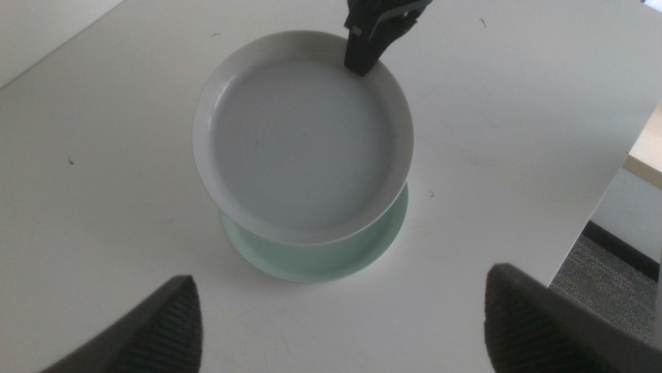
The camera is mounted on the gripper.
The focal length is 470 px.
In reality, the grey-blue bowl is 178 mm wide.
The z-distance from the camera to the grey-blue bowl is 394 mm.
